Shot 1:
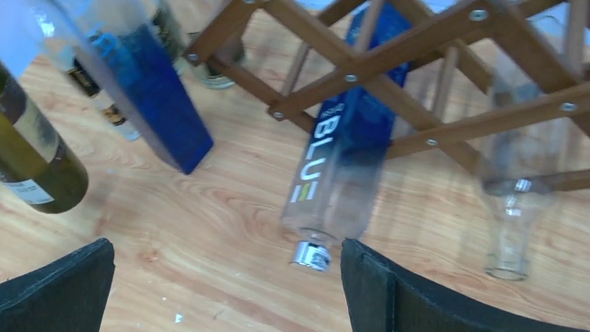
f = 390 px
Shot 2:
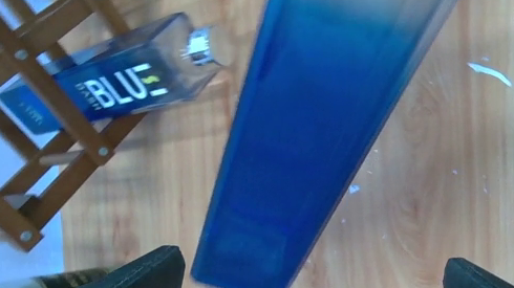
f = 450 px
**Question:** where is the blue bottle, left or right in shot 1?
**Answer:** Left.

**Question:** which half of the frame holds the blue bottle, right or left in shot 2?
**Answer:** Right.

